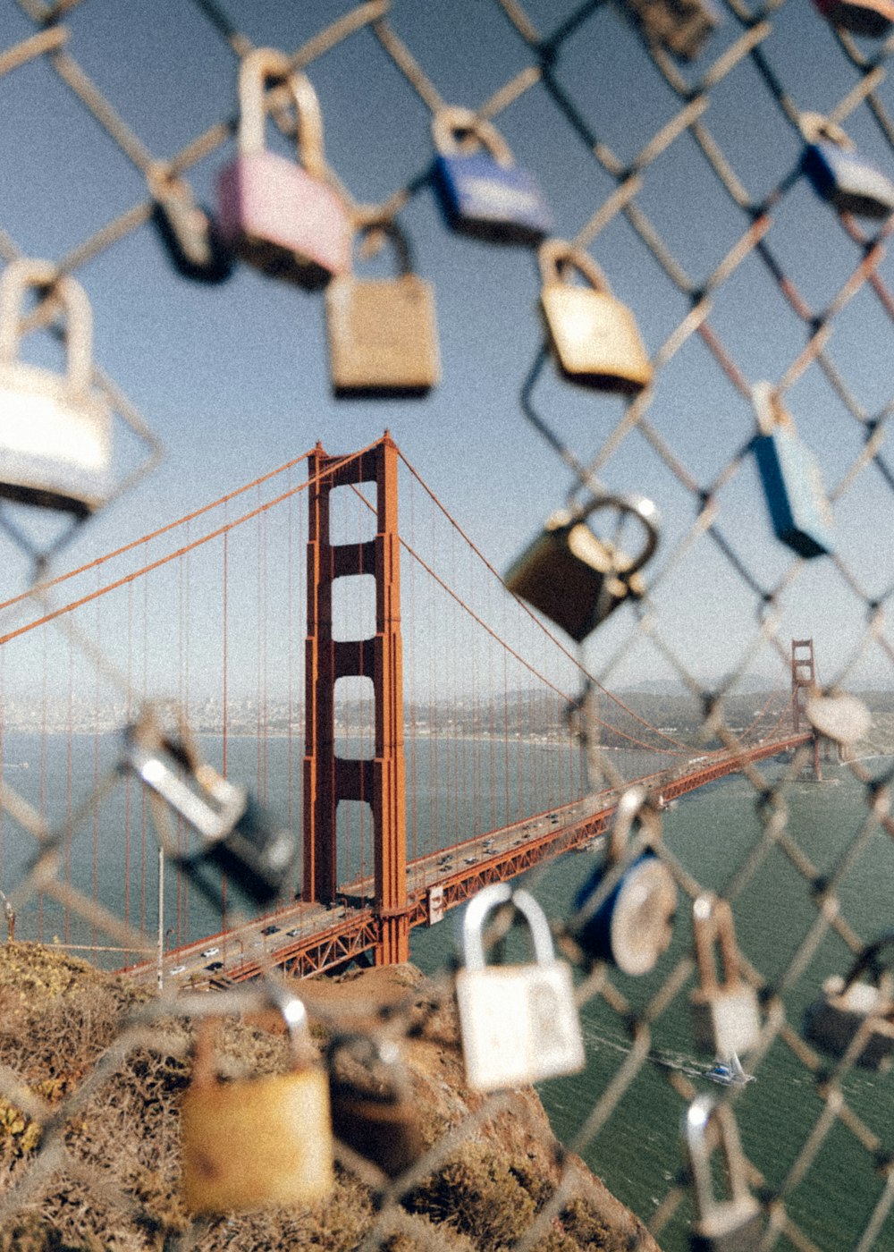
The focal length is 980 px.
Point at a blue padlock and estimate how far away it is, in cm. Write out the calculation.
Pixel: (628, 894)
Endpoints: (621, 969), (641, 786)
Size in the image = sqrt((641 - 621)^2 + (969 - 786)^2) = 184 px
Physical size ≈ 6.6 cm
Depth = focal length * physical size / size in the image = 980 * 6.6 / 184 = 35.2 cm
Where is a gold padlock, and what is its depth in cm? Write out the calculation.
Pixel: (256, 1132)
Endpoints: (231, 1210), (299, 1002)
Size in the image = sqrt((299 - 231)^2 + (1210 - 1002)^2) = 219 px
Physical size ≈ 6.8 cm
Depth = focal length * physical size / size in the image = 980 * 6.8 / 219 = 30.4 cm
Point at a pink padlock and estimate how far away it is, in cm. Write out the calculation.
Pixel: (282, 185)
Endpoints: (257, 47), (302, 285)
Size in the image = sqrt((302 - 257)^2 + (285 - 47)^2) = 242 px
Physical size ≈ 6.8 cm
Depth = focal length * physical size / size in the image = 980 * 6.8 / 242 = 27.5 cm
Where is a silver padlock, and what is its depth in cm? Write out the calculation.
Pixel: (516, 1003)
Endpoints: (496, 883), (526, 1083)
Size in the image = sqrt((526 - 496)^2 + (1083 - 883)^2) = 202 px
Physical size ≈ 6.6 cm
Depth = focal length * physical size / size in the image = 980 * 6.6 / 202 = 32.0 cm
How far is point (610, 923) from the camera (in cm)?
34.1
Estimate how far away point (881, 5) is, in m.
0.440
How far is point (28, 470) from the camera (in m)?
0.262
